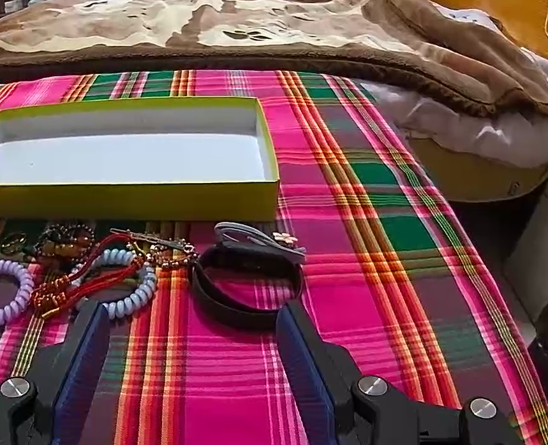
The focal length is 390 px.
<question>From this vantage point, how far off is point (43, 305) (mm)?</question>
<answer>189</answer>
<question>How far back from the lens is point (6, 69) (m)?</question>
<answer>0.577</answer>
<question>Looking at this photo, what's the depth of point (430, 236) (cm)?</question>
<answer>28.3</answer>
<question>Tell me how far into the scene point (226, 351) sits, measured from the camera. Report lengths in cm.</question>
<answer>19.1</answer>
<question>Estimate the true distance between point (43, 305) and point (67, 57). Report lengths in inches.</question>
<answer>23.3</answer>
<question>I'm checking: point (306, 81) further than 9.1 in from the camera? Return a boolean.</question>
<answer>true</answer>
